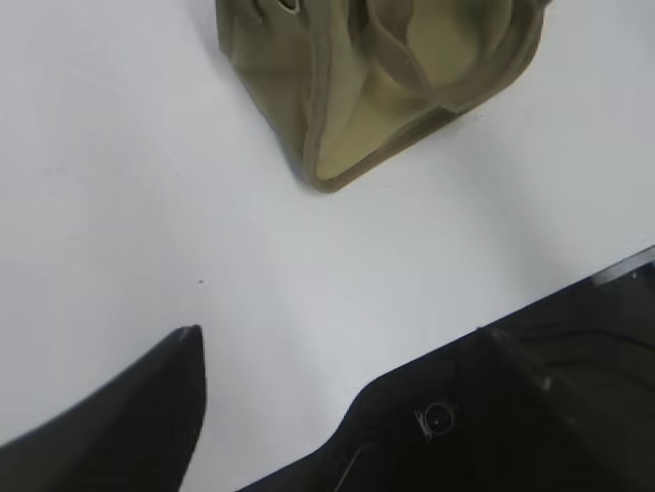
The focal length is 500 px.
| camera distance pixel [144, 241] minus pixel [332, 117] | 5.3 centimetres |
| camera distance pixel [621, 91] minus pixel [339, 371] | 8.8 centimetres |
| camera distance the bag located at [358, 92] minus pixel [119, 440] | 25.9 centimetres |
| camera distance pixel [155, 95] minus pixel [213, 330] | 6.0 centimetres |
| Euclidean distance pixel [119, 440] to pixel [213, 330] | 29.9 centimetres |
